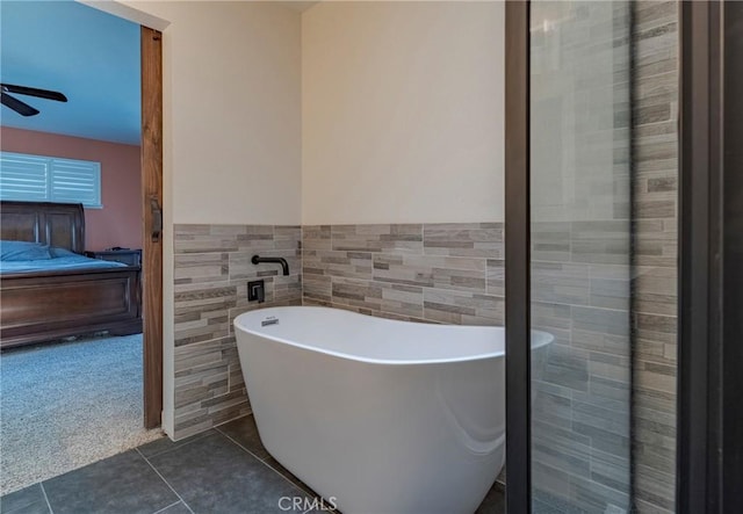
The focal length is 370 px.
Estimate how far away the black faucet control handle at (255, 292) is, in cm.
226.4
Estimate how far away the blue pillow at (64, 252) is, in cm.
464.5
